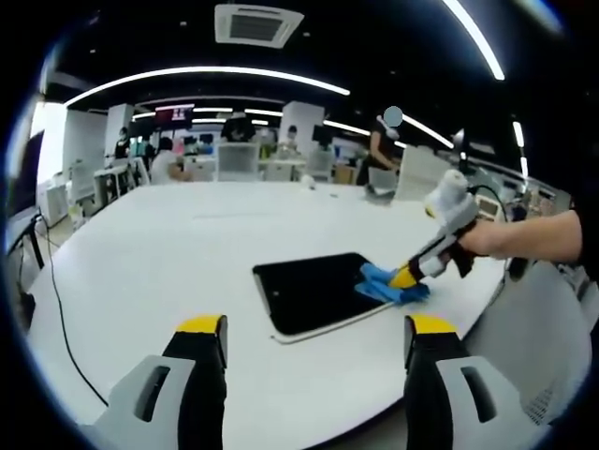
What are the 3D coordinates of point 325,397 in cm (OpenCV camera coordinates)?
(1.3, 16.2, 13.9)

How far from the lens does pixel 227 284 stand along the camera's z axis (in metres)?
0.28

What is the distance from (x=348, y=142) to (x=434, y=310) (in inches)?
211.32

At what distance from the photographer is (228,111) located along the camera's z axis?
4.43m

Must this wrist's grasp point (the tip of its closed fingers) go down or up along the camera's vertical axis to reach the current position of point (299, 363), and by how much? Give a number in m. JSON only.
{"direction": "down", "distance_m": 0.093}

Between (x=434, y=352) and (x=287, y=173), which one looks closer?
(x=434, y=352)

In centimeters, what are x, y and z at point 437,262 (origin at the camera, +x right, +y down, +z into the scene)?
(17.3, 4.7, 23.1)

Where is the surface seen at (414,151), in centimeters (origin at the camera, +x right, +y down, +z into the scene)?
(67.3, -50.4, 111.2)

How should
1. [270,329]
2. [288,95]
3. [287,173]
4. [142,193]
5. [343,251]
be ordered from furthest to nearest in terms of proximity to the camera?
1. [288,95]
2. [287,173]
3. [142,193]
4. [343,251]
5. [270,329]

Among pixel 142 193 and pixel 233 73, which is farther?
pixel 233 73

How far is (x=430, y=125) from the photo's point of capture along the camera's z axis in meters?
4.08

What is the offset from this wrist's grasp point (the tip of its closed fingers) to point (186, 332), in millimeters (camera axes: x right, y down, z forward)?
(-60, 2, -49)

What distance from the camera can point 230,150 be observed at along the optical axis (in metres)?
1.78

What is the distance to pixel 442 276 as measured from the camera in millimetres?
371

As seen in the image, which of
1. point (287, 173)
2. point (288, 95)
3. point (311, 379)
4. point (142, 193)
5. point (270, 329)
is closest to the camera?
point (311, 379)

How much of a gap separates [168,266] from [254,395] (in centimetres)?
26.8

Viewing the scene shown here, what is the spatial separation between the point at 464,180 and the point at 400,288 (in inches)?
7.48

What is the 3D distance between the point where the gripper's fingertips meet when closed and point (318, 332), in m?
0.12

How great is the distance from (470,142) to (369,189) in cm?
440.5

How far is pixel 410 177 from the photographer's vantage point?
1.18 m

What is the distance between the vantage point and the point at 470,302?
0.28 meters

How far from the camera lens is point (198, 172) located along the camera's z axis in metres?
2.27

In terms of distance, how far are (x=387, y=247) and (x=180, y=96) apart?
5864 millimetres

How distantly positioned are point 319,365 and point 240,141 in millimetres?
2474

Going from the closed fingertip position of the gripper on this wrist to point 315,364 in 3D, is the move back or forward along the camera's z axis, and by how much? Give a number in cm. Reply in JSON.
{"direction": "forward", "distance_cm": 5.4}

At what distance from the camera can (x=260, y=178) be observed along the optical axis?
2.03 m

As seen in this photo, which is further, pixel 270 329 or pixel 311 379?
pixel 270 329
